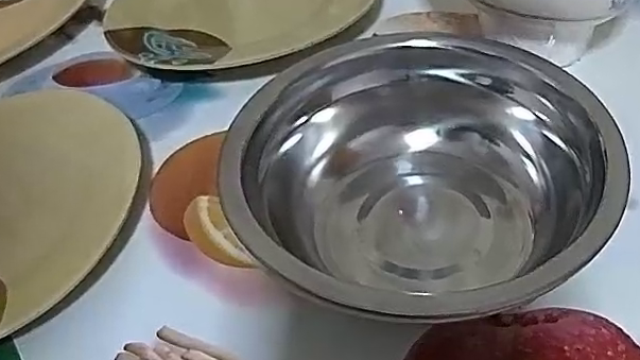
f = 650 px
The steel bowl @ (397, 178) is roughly 12.7 cm across.
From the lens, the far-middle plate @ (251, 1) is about 33.9 cm away.
